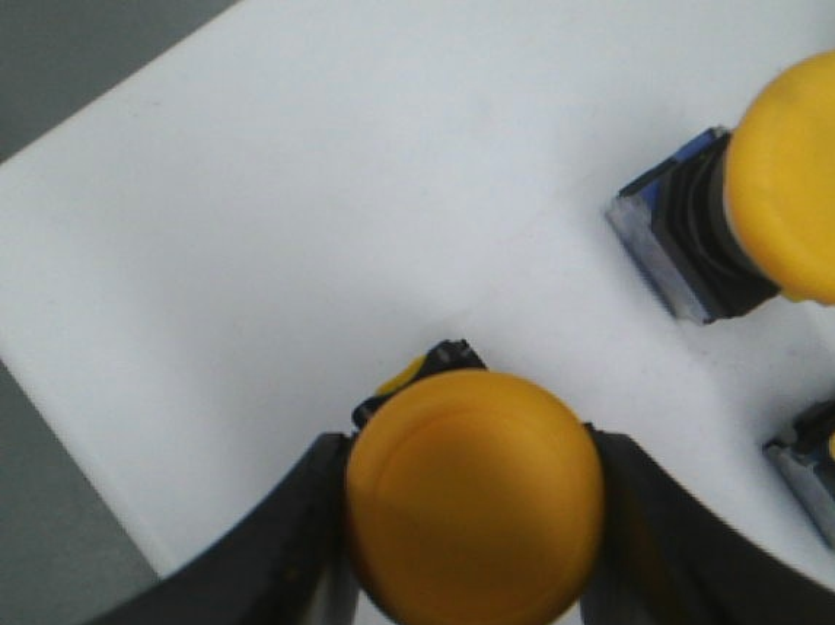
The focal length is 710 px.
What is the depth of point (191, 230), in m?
0.175
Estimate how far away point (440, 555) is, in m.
0.101
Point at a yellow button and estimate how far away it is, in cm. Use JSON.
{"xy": [474, 474], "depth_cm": 10.2}
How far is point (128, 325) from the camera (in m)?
0.174
